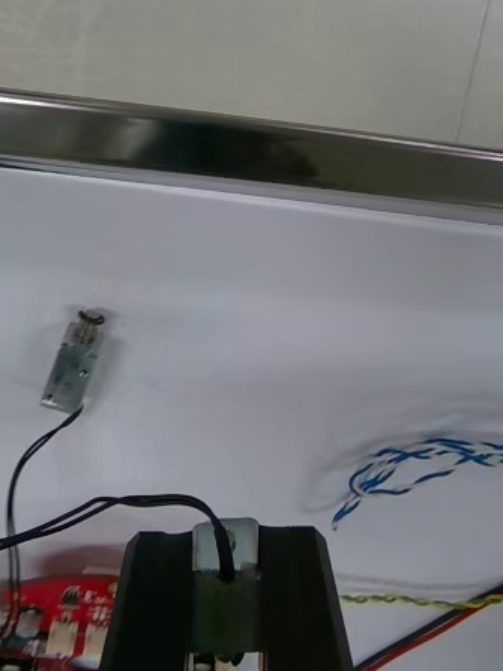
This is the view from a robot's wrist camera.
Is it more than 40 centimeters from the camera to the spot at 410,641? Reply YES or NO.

NO

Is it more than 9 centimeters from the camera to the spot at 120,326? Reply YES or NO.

YES

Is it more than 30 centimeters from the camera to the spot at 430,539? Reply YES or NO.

NO

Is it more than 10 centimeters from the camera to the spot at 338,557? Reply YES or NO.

YES

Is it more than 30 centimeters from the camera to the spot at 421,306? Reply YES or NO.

NO

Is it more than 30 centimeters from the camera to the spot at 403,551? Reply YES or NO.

NO

